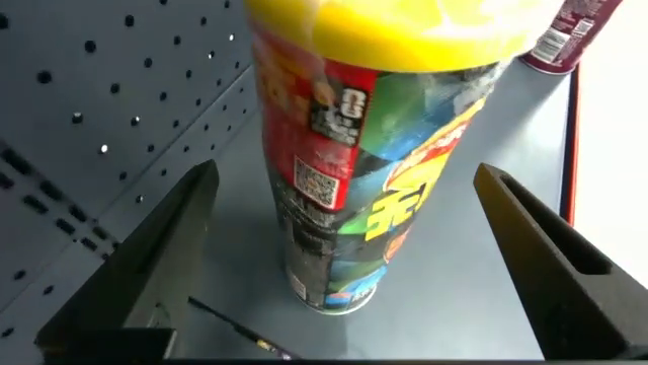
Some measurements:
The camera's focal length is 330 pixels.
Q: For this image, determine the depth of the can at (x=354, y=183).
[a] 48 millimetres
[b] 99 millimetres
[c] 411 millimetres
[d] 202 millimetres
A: b
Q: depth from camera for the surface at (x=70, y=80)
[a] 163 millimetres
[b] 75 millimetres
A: a
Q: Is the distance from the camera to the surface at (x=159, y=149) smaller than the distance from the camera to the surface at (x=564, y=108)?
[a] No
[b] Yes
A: b
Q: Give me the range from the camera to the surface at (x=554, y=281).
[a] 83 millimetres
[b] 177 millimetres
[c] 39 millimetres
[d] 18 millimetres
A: a
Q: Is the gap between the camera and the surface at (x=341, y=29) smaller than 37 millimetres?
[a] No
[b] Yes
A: a
